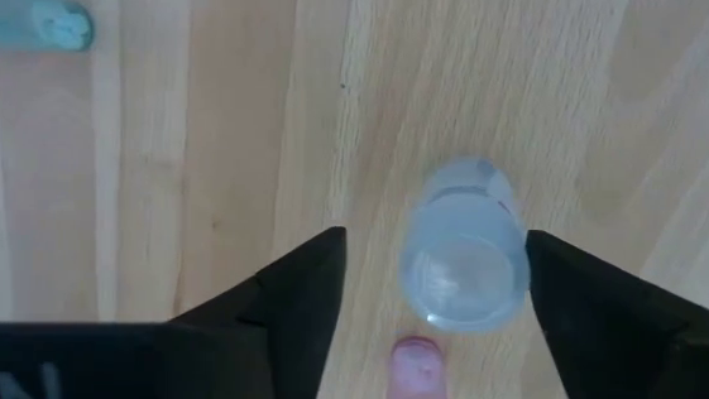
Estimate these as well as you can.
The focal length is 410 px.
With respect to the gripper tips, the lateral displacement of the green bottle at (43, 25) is 16.3 cm to the left.
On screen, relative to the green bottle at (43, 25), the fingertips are lower.
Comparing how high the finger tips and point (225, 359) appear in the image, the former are higher.
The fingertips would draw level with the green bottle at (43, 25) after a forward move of 8.7 cm.
